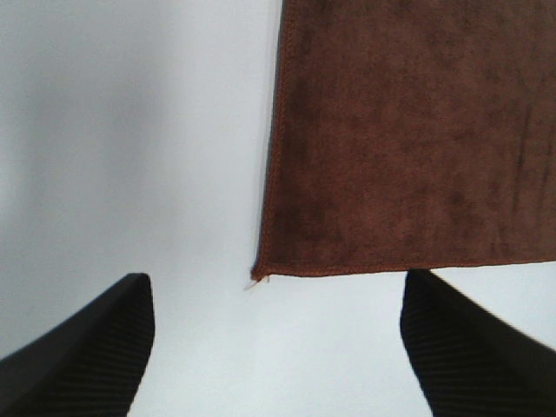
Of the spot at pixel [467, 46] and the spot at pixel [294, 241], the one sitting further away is the spot at pixel [467, 46].
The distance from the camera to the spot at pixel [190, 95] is 17.6 centimetres.
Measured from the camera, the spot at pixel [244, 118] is 18.8 centimetres away.
